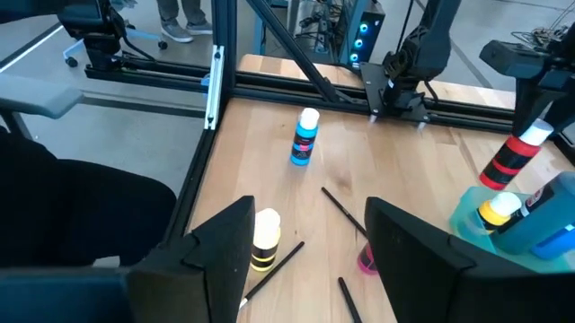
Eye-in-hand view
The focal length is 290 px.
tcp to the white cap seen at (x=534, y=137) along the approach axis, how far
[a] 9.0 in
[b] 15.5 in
a
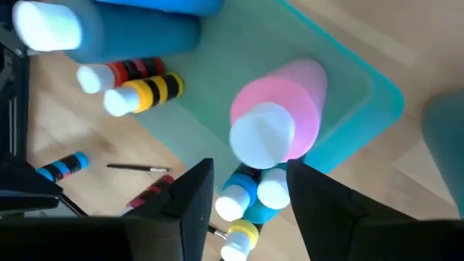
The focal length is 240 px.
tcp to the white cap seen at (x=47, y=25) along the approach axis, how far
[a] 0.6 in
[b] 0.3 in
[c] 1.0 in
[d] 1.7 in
d
